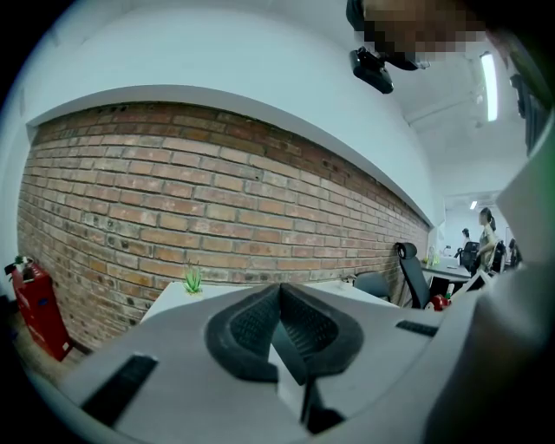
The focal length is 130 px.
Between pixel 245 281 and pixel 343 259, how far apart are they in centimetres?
53.7

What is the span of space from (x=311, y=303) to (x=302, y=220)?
51.0 centimetres

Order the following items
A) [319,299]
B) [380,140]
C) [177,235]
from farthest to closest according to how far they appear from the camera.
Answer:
[380,140] → [177,235] → [319,299]

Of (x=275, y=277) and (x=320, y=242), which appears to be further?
(x=320, y=242)

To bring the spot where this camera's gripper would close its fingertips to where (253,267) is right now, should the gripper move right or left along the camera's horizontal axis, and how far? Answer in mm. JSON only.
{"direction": "left", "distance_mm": 105}

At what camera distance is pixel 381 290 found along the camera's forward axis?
0.680 meters

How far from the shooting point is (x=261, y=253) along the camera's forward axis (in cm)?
50.2

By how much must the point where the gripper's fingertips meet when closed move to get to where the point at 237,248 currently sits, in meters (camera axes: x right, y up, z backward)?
(-0.161, -0.048, -0.357)

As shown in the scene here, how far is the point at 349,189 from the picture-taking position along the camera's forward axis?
2.297 ft

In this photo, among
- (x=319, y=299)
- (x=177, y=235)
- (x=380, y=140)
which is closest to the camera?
(x=319, y=299)

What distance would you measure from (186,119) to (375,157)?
3.168ft

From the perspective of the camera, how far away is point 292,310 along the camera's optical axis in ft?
0.289

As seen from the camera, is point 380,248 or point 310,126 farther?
point 380,248

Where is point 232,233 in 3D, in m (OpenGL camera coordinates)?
(-0.167, -0.046, -0.462)

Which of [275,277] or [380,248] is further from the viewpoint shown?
[380,248]

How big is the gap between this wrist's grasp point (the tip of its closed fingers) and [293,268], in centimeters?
47.6

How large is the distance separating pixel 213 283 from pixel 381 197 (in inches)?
47.02

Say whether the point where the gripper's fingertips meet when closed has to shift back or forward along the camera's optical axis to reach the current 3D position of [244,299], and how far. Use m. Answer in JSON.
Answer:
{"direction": "back", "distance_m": 0.030}

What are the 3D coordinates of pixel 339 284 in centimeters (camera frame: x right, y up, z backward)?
(28.7, -29.7, -55.1)

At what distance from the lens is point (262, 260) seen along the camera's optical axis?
1.650 feet

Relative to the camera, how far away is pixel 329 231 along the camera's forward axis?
63.6cm

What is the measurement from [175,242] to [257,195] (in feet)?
1.133

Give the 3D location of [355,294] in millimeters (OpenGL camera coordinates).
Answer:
(337, -319, -478)

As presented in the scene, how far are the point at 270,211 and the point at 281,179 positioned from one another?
0.146 meters

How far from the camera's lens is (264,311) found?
83mm

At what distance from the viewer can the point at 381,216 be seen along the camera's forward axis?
0.850m

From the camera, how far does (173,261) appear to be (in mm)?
378
